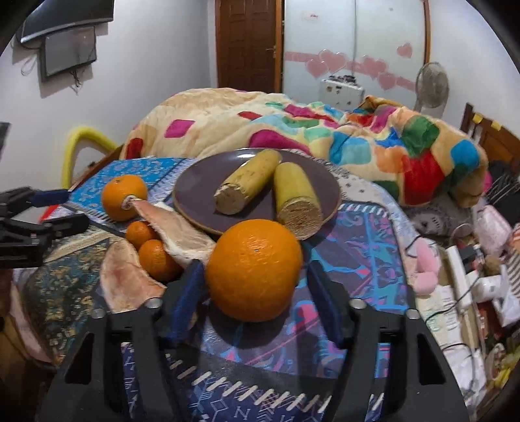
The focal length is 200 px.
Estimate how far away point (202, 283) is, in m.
0.105
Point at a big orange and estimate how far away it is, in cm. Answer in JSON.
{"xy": [254, 269], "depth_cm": 9.7}
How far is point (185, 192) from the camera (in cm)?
22.2
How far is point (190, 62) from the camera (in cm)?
175.6
